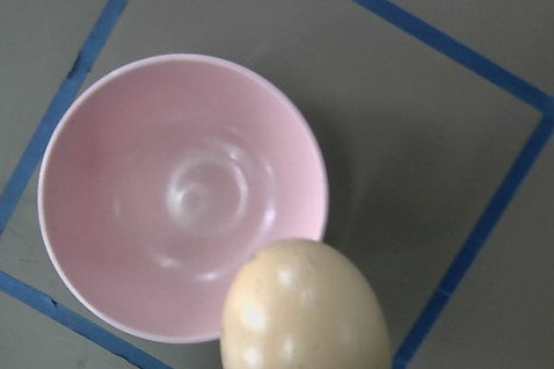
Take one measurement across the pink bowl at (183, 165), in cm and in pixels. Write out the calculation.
Physical size ≈ 12.9 cm
Edges: (73, 291), (278, 90)
Apparent size = √((278 − 73)² + (291 − 90)²) = 287 px
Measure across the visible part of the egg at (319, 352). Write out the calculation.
Physical size ≈ 4.2 cm
Edges: (221, 352), (390, 352)
Apparent size = 390 − 221 = 169 px
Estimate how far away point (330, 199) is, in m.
0.292
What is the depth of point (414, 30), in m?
0.283
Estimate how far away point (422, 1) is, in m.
0.282
